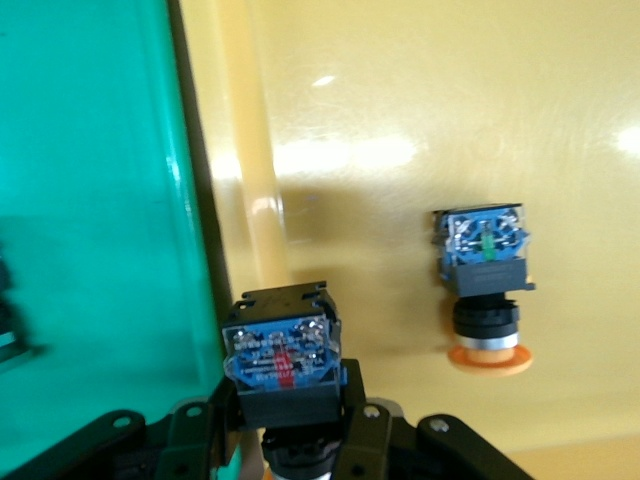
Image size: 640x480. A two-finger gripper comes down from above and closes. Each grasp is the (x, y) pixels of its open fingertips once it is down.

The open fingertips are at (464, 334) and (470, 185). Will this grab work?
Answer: No

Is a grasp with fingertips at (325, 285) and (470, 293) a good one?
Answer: No

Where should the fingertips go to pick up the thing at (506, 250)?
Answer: [[418, 288], [536, 275]]

